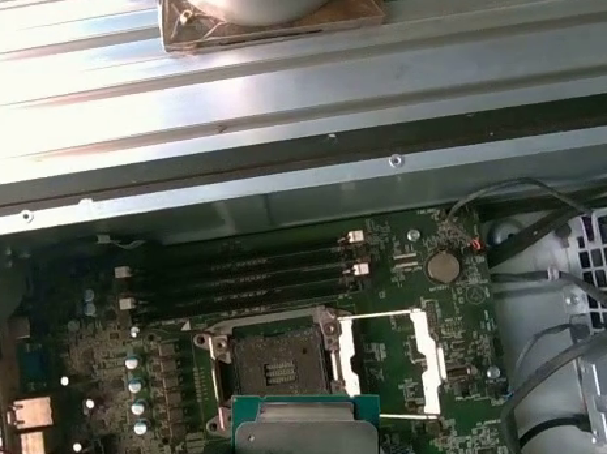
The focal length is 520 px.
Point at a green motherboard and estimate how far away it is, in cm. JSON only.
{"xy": [153, 333], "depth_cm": 33.6}
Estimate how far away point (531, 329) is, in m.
0.345
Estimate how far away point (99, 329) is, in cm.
33.7
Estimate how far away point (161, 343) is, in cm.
33.3
